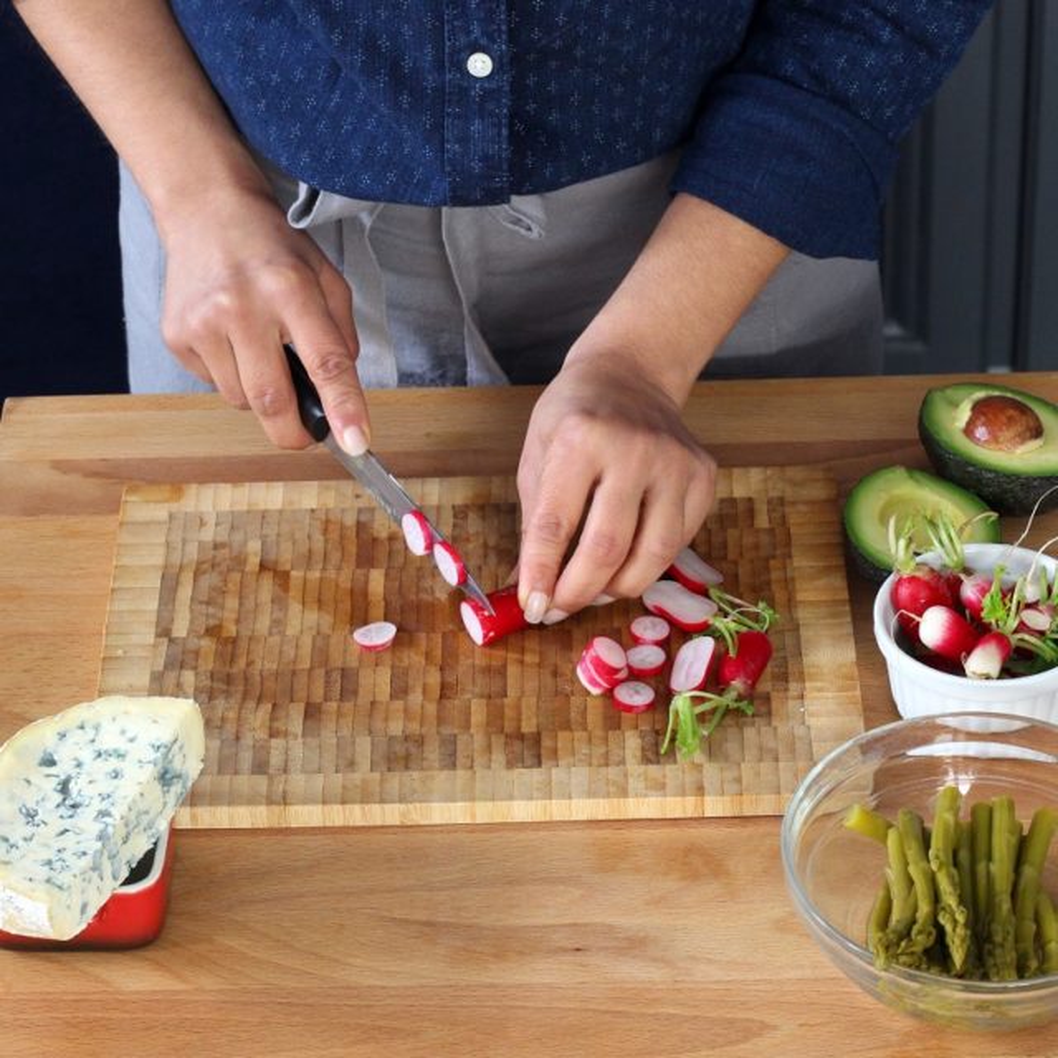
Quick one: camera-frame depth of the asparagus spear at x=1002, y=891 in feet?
4.2 feet.
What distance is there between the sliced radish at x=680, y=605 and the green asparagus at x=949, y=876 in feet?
0.9 feet.
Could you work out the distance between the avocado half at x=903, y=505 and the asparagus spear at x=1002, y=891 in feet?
1.0 feet.
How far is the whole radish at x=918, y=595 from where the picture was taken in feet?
4.7 feet.
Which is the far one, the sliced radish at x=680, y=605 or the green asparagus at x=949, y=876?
The sliced radish.
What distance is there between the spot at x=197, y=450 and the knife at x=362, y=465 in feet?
0.5 feet.
